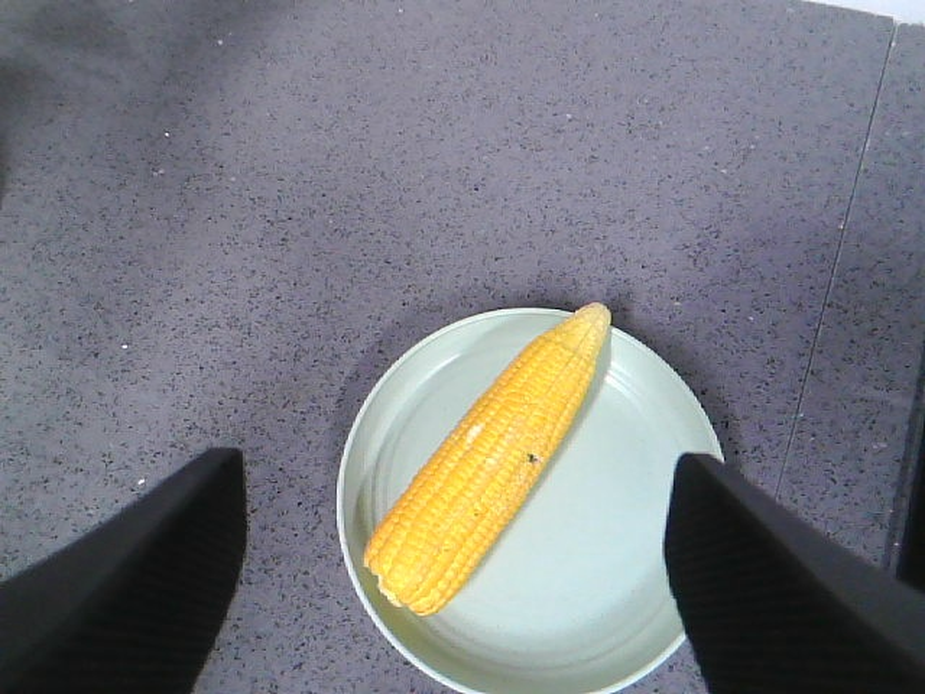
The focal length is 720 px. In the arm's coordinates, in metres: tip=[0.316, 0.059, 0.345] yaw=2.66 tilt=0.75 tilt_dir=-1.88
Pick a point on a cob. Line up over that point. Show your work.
Cob: pixel (457, 505)
Spot straight below the gripper: (531, 569)
Error right in the picture ≈ -0.032 m
Error up in the picture ≈ 0.027 m
Picture right, in the arm's axes = (cos(yaw), sin(yaw)) = (cos(2.66), sin(2.66)) = (-0.886, 0.463)
Picture up, in the arm's axes = (-sin(yaw), cos(yaw)) = (-0.463, -0.886)
Move = error right × picture right + error up × picture up = -0.032 × (-0.886, 0.463) + 0.027 × (-0.463, -0.886) = (0.016, -0.039) m
Target = tip + move = (0.316, 0.059) + (0.016, -0.039) = (0.332, 0.020) m
Distance to move = √(0.016² + (-0.039)²) = 0.042 m
Lined up before the move (within 0.02 m)? 0.042 ≥ 0.02, so no
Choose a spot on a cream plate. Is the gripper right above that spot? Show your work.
Cream plate: pixel (567, 610)
Spot straight below the gripper: (531, 569)
Error right in the picture ≈ 0.017 m
Error up in the picture ≈ -0.018 m
Picture right, in the arm's axes = (cos(yaw), sin(yaw)) = (cos(2.66), sin(2.66)) = (-0.886, 0.463)
Picture up, in the arm's axes = (-sin(yaw), cos(yaw)) = (-0.463, -0.886)
Move = error right × picture right + error up × picture up = 0.017 × (-0.886, 0.463) + (-0.018) × (-0.463, -0.886) = (-0.007, 0.024) m
Target = tip + move = (0.316, 0.059) + (-0.007, 0.024) = (0.309, 0.083) m
Distance to move = √((-0.007)² + 0.024²) = 0.025 m
Lined up (within 0.02 m)? 0.025 ≥ 0.02, so no
